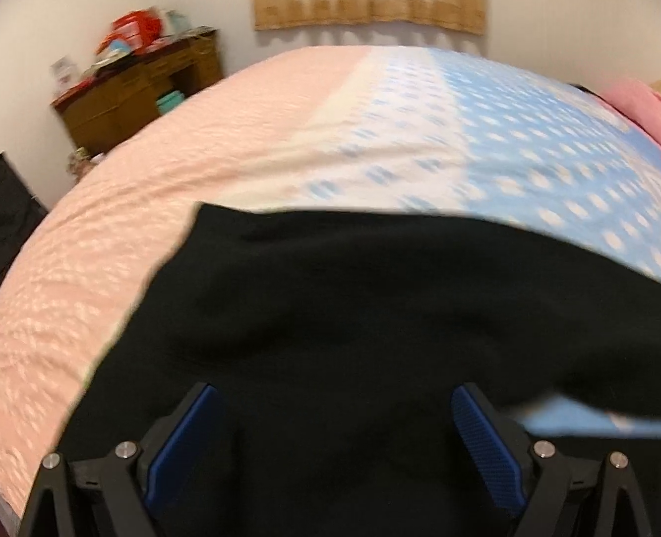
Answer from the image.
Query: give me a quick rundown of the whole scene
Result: A black piece of clothing or fabric is laid out on a bed with peach and blue patterned bedding, with two blue-padded gripper fingers in front of it. Behind the bed on the left is a wooden desk with a red bag and other clutter on top. A tan curtain hangs on the pale back wall, and something pink sits at the right edge.
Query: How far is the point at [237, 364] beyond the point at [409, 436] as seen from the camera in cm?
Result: 2.8cm
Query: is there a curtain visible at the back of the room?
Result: Yes, a short tan curtain hangs on the back wall.
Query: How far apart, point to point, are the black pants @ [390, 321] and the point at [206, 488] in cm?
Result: 12.8cm
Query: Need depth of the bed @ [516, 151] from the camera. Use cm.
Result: 31.3cm
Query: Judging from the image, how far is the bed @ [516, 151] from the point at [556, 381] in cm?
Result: 30.4cm
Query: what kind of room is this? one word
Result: Bedroom
